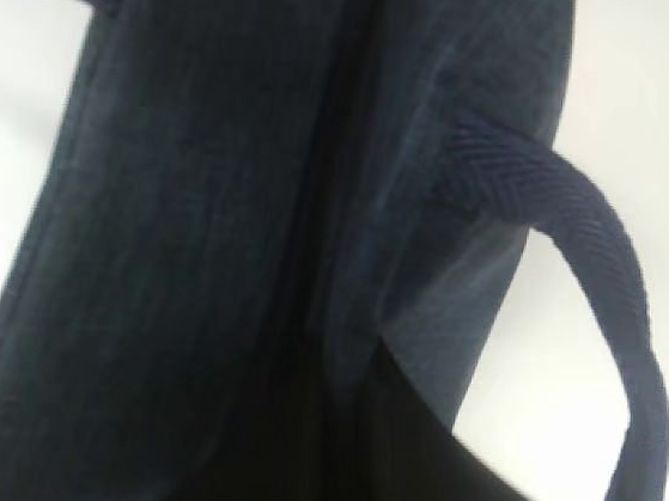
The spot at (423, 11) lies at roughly 12.3 cm from the camera.
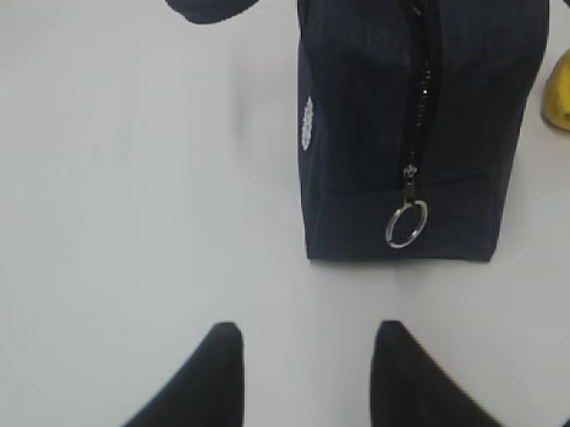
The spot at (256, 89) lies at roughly 52.1 cm from the camera.
